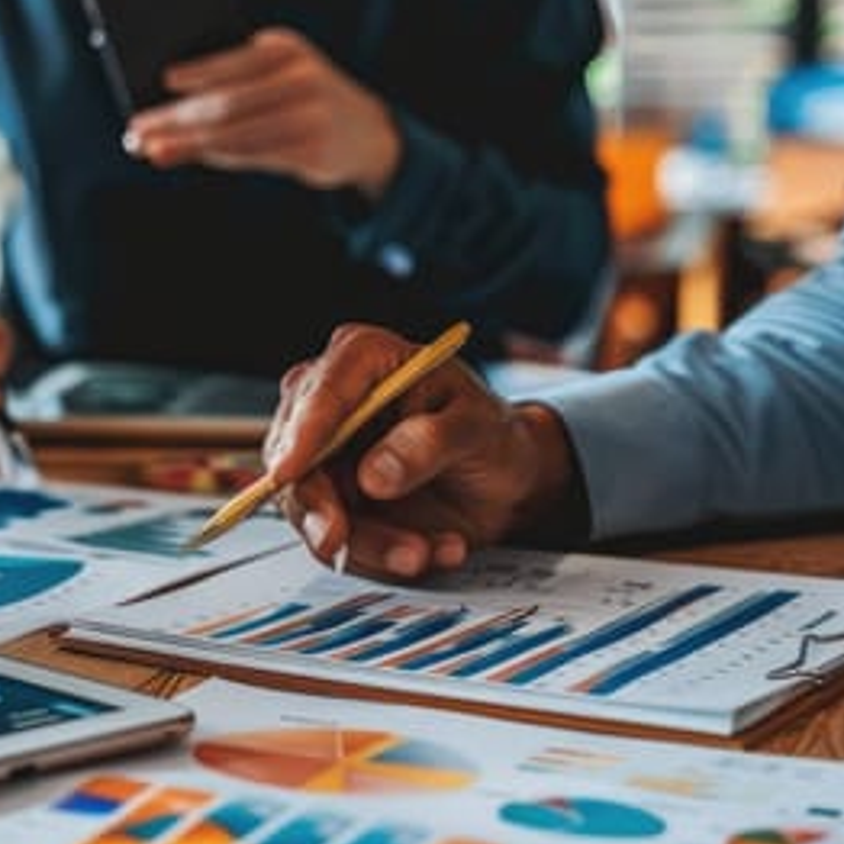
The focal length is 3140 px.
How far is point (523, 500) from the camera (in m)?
1.154
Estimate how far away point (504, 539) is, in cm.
116.0
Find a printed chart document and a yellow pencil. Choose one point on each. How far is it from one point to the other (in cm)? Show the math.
Printed chart document: pixel (526, 633), depth ≈ 101.7 cm
Yellow pencil: pixel (339, 433), depth ≈ 108.6 cm
Difference in the image plane ≈ 8.7 cm
Depth difference = 108.6 - 101.7 = 6.9 cm
Straight-line distance = sqrt(difference in the image plane^2 + depth difference^2) = sqrt(8.7^2 + 6.9^2) = 11.1 cm
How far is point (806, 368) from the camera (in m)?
1.248
